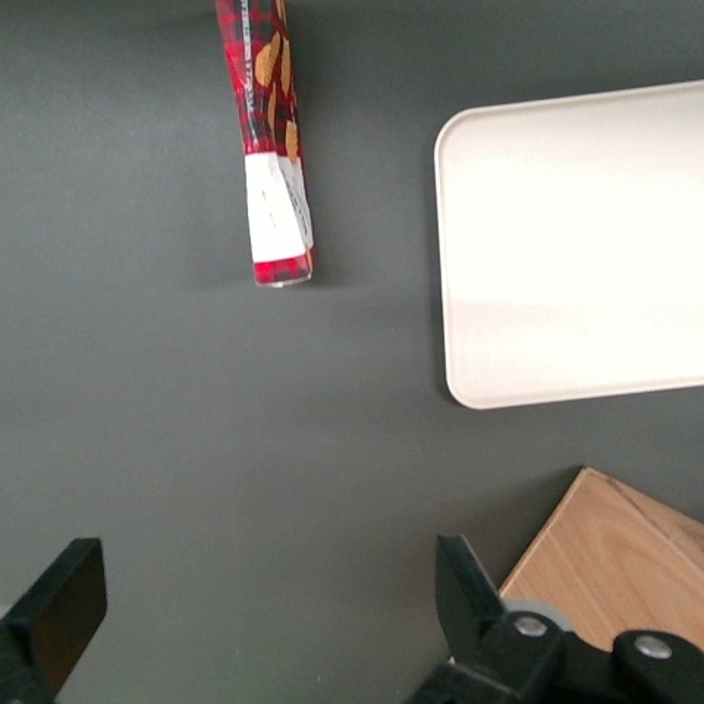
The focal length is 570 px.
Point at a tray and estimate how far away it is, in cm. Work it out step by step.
Position in the image: (612, 235)
Endpoints: (595, 95), (627, 393)
Span in pixels = √((627 - 595)² + (393 - 95)²) = 300 px
Physical span ≈ 27.1 cm
Distance = focal length × physical span / span in pixels = 570 × 27.1 / 300 = 51.5 cm
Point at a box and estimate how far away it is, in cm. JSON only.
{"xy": [270, 147], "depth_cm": 39.4}
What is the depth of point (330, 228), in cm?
50.6
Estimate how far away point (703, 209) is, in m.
0.495
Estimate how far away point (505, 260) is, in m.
0.510
